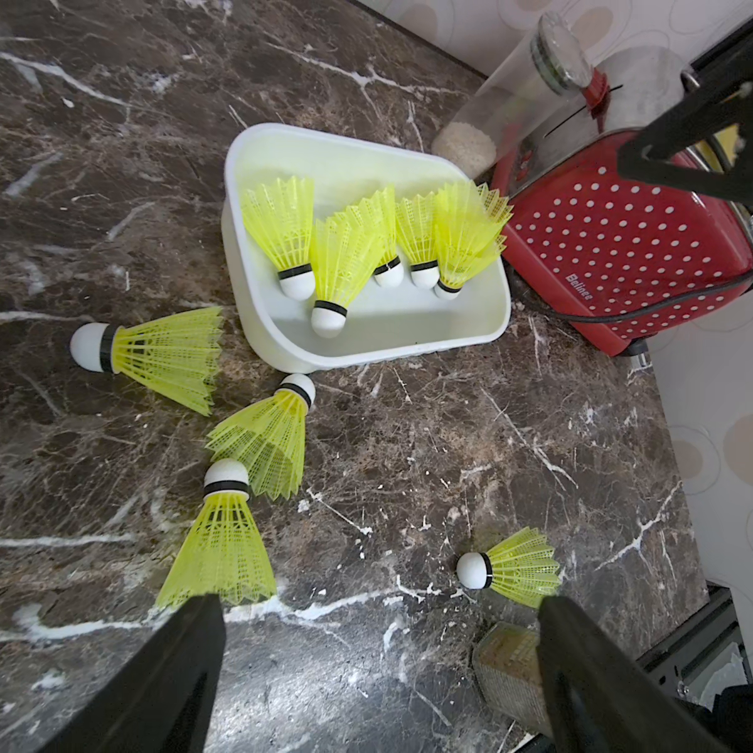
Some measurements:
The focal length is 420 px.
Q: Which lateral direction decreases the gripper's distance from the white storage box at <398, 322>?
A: right
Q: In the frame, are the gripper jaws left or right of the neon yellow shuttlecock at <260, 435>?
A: right
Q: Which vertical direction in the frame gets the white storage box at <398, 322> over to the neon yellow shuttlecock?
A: down
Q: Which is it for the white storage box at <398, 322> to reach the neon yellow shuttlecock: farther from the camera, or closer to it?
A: closer
